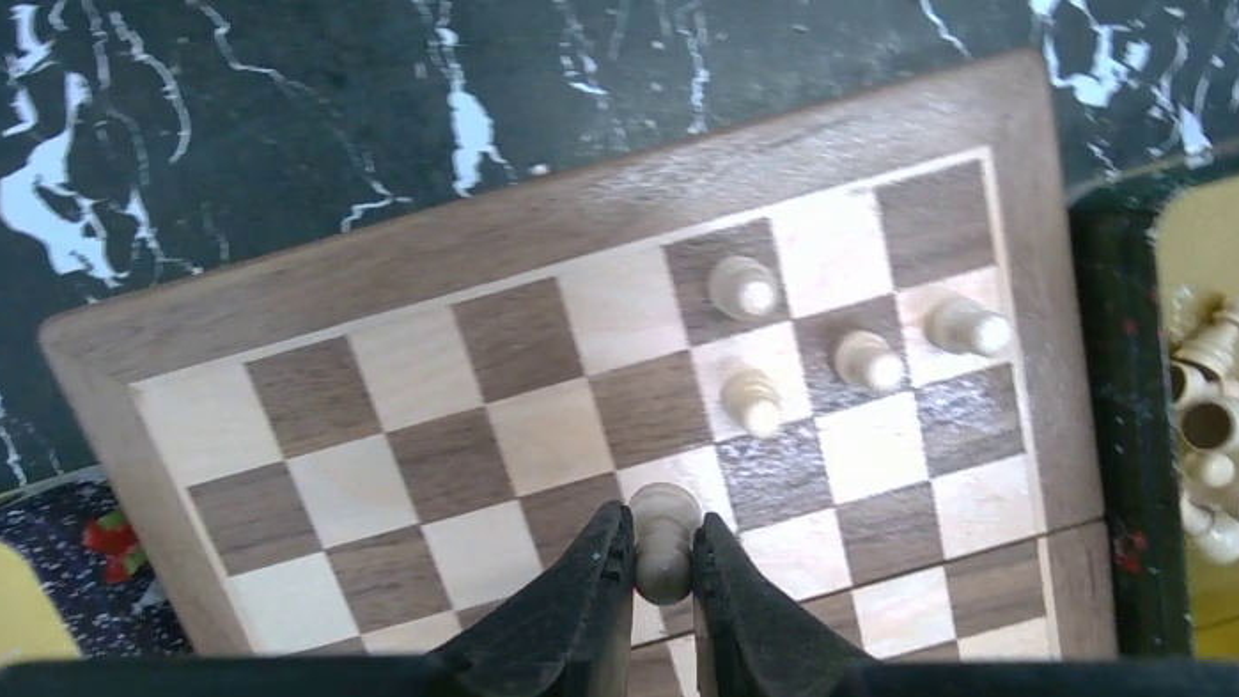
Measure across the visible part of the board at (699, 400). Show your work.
Actual size ≈ 28.8 cm
Endpoints: (112, 476), (1082, 352)
Size in pixels = sqrt((1082 - 112)^2 + (476 - 352)^2) = 978 px
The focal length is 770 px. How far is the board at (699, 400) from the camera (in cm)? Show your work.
Depth = focal length * actual size / size in pixels = 770 * 28.8 / 978 = 22.7 cm
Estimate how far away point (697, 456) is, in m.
0.23
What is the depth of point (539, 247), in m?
0.21
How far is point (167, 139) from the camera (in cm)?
21.9
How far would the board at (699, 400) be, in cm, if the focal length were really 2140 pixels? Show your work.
Depth = focal length * actual size / size in pixels = 2140 * 28.8 / 978 = 63.0 cm
